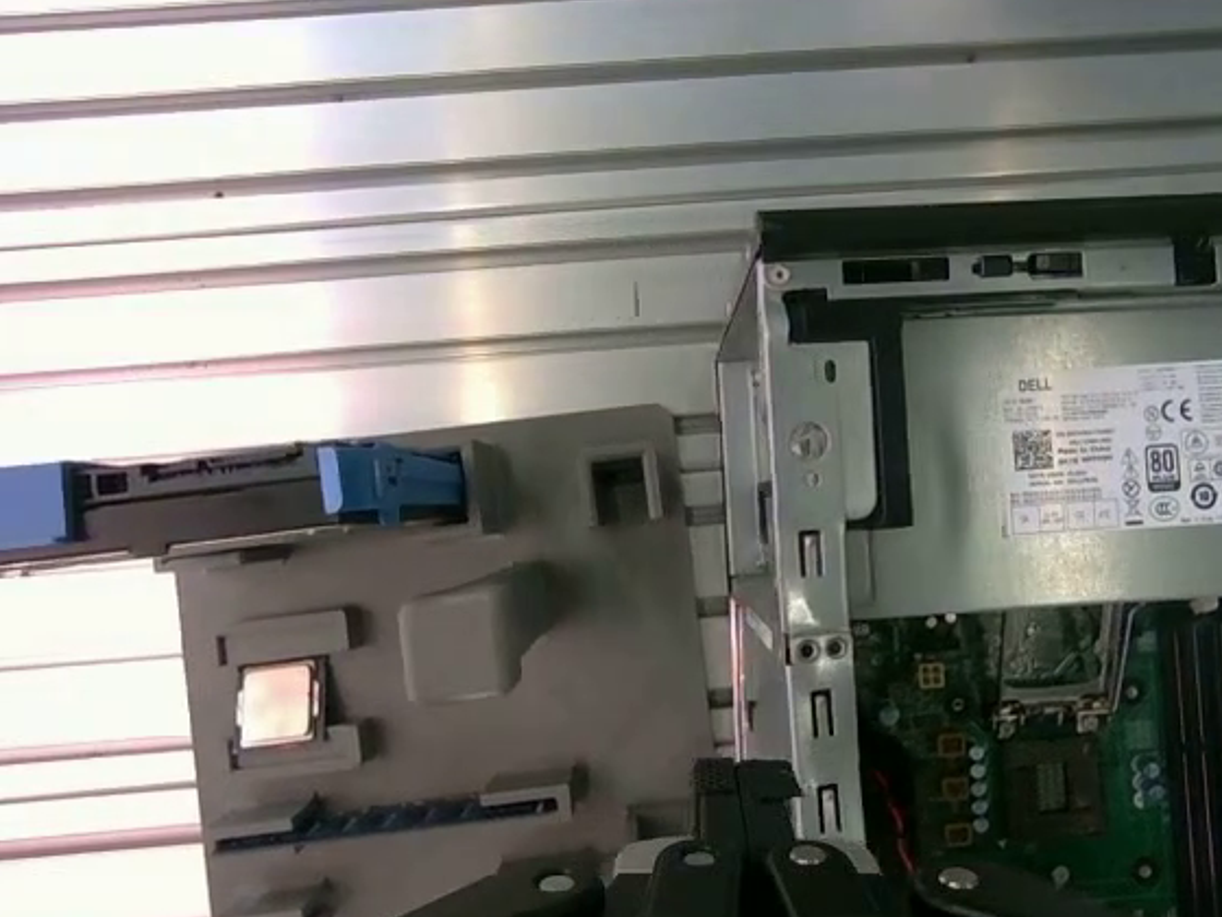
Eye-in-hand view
What is the depth value of the small silver chip @ (278, 697)?
Options: 51 cm | 35 cm
35 cm
Could a parallel gripper set to 5 cm close around the small silver chip @ (278, 697)?
Options: No | Yes
Yes
